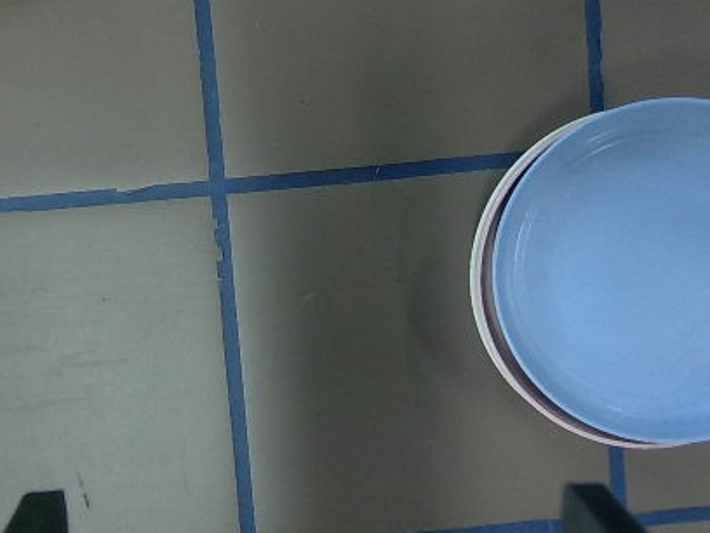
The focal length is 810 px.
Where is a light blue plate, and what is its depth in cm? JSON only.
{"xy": [646, 251], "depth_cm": 50.7}
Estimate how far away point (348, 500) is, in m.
0.525
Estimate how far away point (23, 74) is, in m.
0.507
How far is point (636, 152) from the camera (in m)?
0.495
